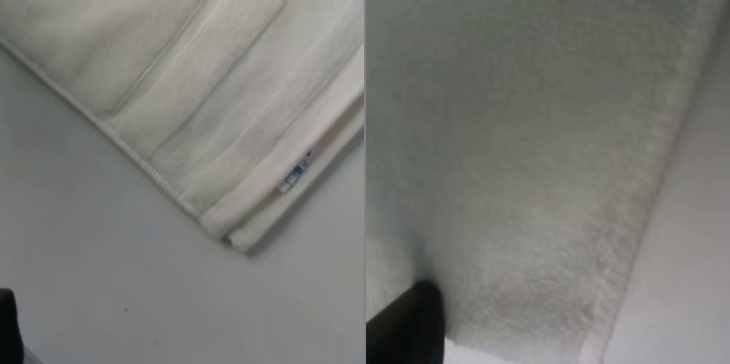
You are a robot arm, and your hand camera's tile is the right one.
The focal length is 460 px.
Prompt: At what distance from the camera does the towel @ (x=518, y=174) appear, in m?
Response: Around 0.109 metres.

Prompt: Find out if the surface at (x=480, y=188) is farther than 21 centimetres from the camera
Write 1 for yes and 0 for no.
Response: 0

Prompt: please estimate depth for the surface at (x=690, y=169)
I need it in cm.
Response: Around 10.2 centimetres.

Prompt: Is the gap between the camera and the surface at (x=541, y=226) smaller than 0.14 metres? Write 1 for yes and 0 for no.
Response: 1

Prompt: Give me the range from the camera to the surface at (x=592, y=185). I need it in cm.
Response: Around 10.8 centimetres.

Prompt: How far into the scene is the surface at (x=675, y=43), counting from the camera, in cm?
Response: Around 9.3 centimetres.

